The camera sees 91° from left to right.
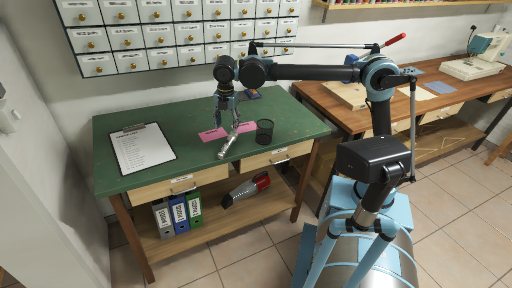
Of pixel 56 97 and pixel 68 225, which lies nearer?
pixel 68 225

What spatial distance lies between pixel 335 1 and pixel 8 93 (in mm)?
1506

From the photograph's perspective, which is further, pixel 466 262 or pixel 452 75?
pixel 452 75

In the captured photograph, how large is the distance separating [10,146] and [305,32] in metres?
1.493

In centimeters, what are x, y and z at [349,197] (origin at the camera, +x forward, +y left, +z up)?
(131.3, -48.3, -27.6)

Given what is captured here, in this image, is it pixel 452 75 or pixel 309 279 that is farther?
pixel 452 75

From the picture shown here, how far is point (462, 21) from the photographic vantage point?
2.232 metres

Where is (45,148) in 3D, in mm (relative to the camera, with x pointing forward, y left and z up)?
(1035, 857, -18)

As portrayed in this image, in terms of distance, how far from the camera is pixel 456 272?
1.671 meters

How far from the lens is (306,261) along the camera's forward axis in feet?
4.916

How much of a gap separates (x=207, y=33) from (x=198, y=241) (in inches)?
44.11

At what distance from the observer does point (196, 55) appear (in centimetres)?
116.3

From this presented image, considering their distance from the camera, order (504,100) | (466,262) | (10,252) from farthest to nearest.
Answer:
(504,100) → (466,262) → (10,252)

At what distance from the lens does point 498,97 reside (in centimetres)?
203.4

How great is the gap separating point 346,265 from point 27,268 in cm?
118.3

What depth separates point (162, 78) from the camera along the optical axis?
1.341 m

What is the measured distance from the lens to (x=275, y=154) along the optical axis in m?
1.257

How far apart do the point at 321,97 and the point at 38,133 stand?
1.429 meters

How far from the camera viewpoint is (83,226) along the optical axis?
1.251 metres

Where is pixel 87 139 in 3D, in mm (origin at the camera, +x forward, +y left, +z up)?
(1354, 898, 24)

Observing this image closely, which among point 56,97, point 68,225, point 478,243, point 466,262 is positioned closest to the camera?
point 68,225

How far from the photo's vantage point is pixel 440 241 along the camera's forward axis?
6.047ft

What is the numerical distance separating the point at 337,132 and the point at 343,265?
1.571 metres
